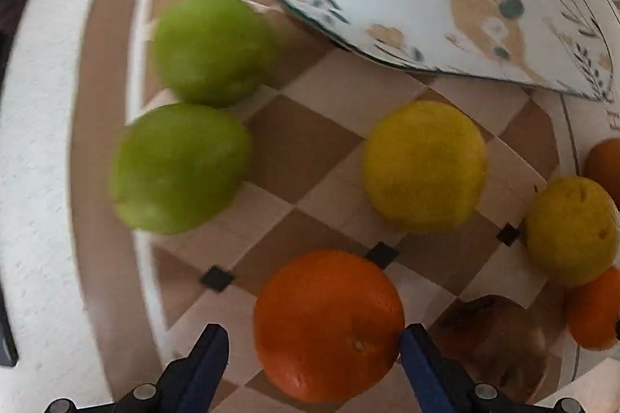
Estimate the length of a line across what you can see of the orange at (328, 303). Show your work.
Real size ≈ 5.7 cm
Opposite edges: (328, 250), (328, 401)
Size in the image = 401 - 250 = 151 px
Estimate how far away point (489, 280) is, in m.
0.164
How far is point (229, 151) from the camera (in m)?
0.113
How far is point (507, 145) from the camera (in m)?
0.160
